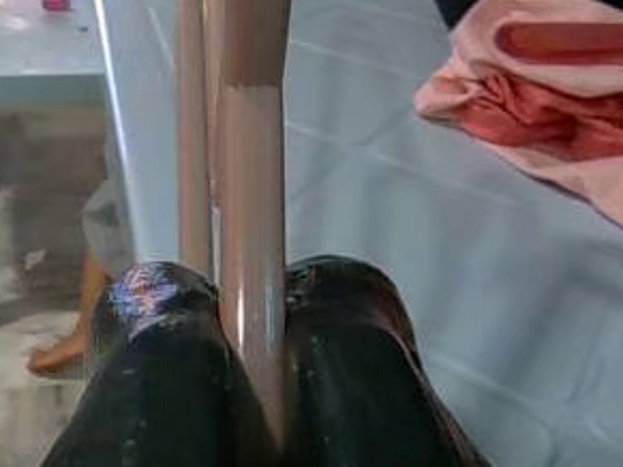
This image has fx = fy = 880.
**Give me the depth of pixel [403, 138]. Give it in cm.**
37

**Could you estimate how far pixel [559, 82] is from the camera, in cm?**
37

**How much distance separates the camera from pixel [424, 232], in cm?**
30

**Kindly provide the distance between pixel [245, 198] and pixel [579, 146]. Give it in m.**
0.31

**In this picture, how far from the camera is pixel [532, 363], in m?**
0.24

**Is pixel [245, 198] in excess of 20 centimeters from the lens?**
No.

